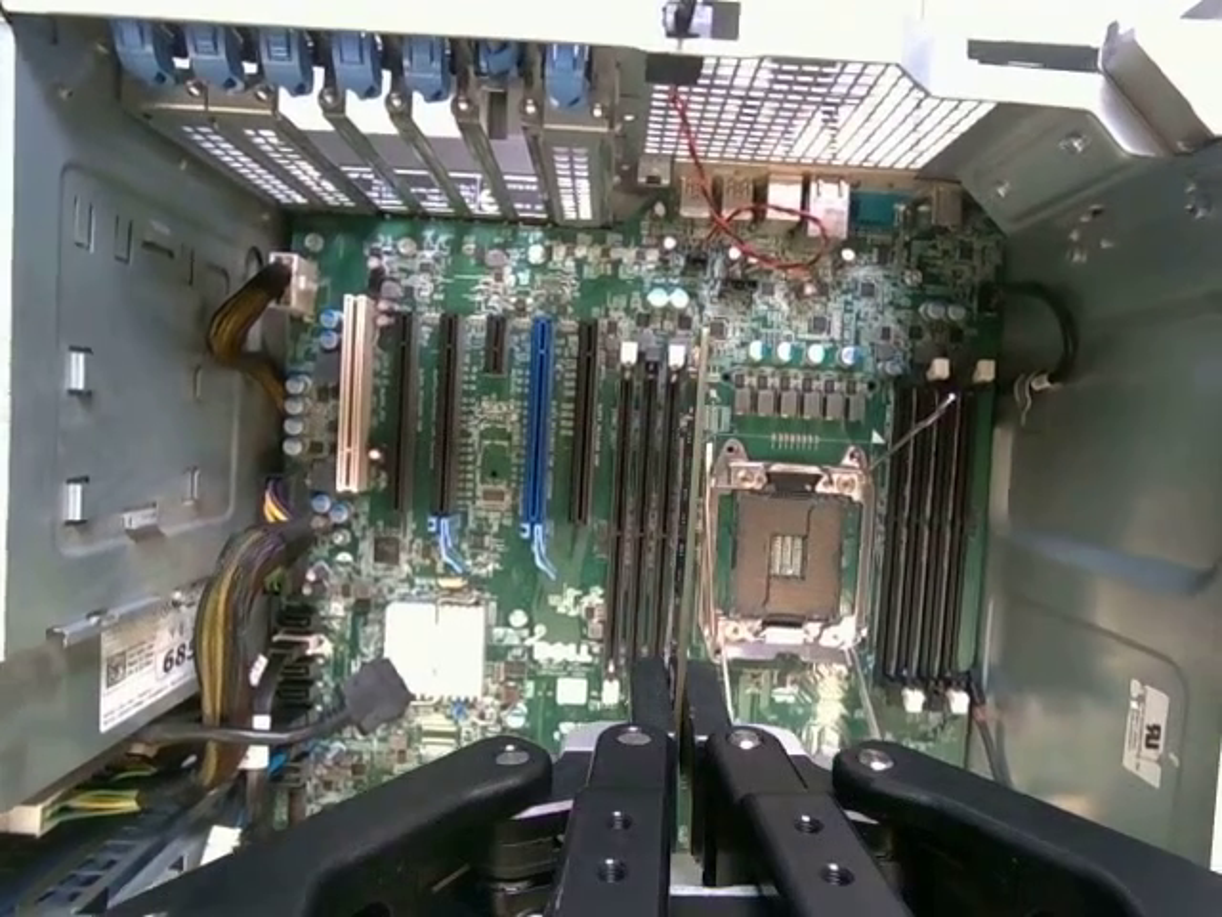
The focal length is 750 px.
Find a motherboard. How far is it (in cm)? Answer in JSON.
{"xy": [583, 453], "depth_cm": 33.2}
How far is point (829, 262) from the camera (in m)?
0.337
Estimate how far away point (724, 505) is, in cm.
34.1
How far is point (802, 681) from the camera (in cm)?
34.4
